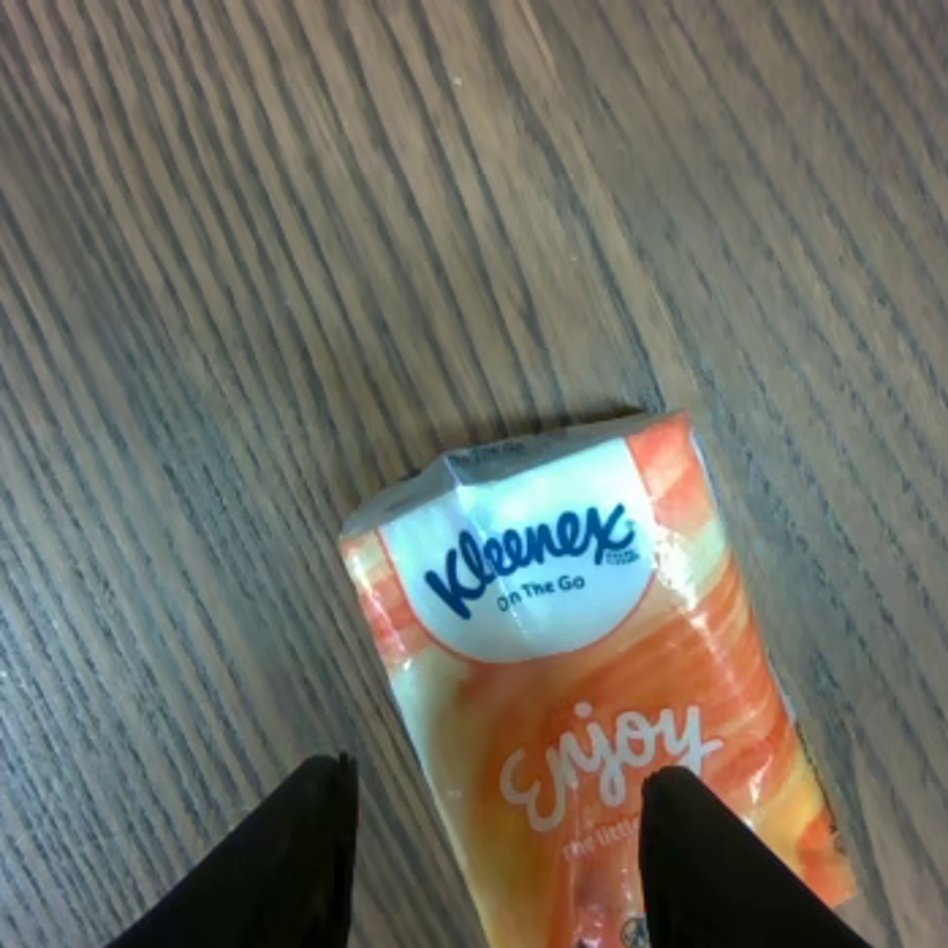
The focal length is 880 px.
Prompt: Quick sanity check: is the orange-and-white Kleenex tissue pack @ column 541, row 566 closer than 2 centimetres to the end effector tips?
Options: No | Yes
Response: No

